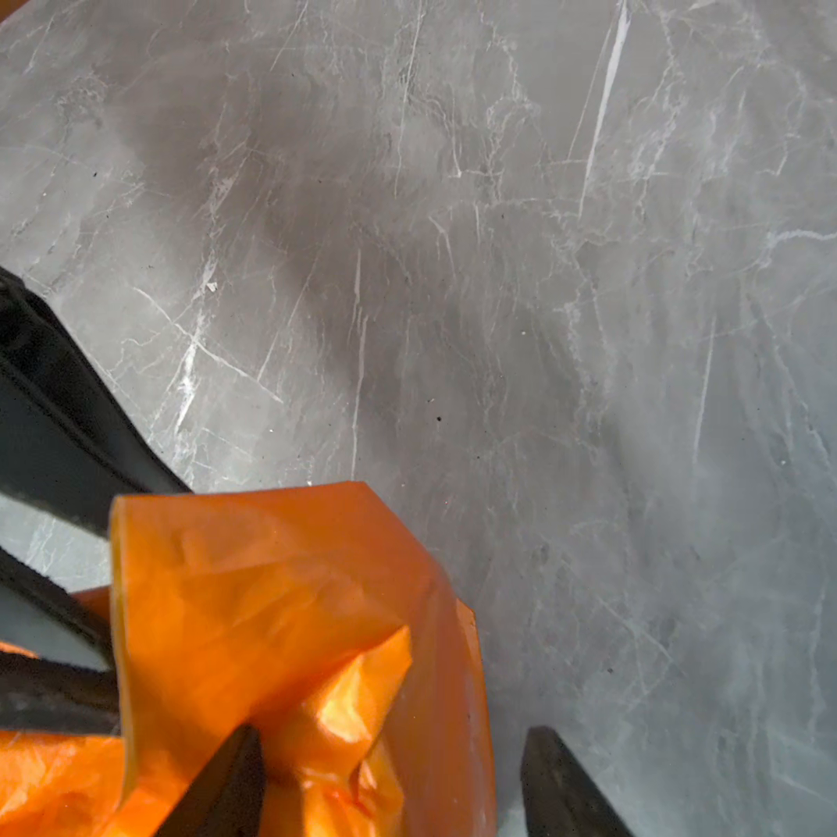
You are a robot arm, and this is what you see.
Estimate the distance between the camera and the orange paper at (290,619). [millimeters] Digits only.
95
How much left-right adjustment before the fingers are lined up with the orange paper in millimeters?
left 19
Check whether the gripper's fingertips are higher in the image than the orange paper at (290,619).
no
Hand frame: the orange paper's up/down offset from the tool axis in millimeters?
up 21
